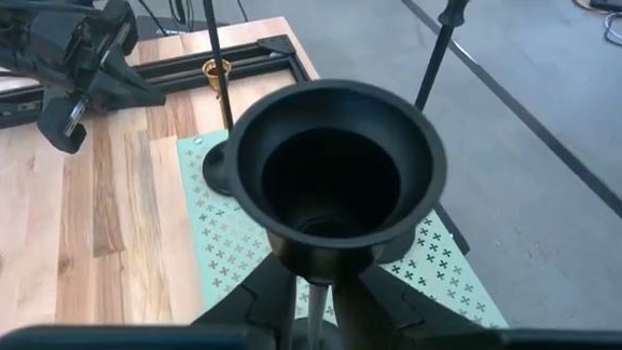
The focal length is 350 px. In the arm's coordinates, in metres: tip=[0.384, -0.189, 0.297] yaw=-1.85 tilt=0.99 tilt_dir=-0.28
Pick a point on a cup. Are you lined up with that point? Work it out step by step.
Cup: pixel (333, 173)
Where the gripper would land if lowered straight down: (314, 256)
Gap right in the image: about 0.004 m
Gap up in the image: about 0.009 m
Image right, in the arm's axes = (cos(yaw), sin(yaw)) = (cos(-1.85), sin(-1.85)) = (-0.276, -0.961)
Image up, in the arm's axes = (-sin(yaw), cos(yaw)) = (0.961, -0.276)
Move = gap right * image right + gap up * image up = 0.004 * (-0.276, -0.961) + 0.009 * (0.961, -0.276) = (0.008, -0.006) m
New position = tip + move = (0.384, -0.189) + (0.008, -0.006) = (0.392, -0.195) m
Distance to move = sqrt(0.008^2 + (-0.006)^2) = 0.010 m
Lined up (within 0.02 m)? 0.010 < 0.02, so yes
